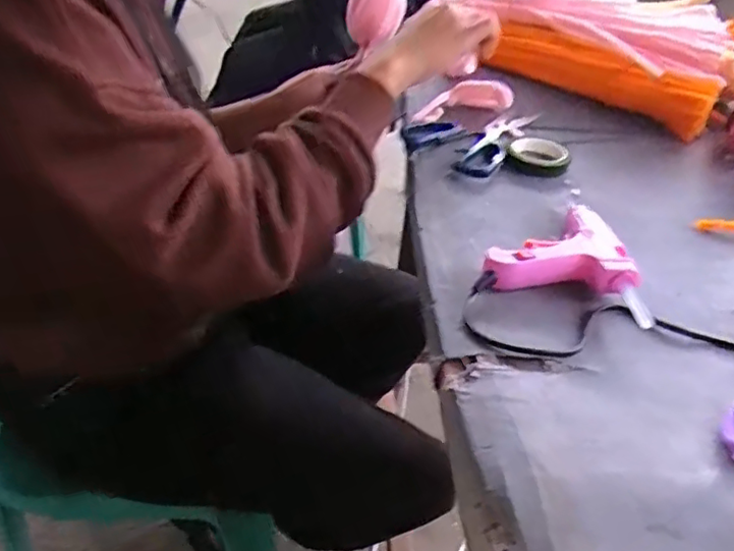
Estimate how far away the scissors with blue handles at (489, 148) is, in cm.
60.7
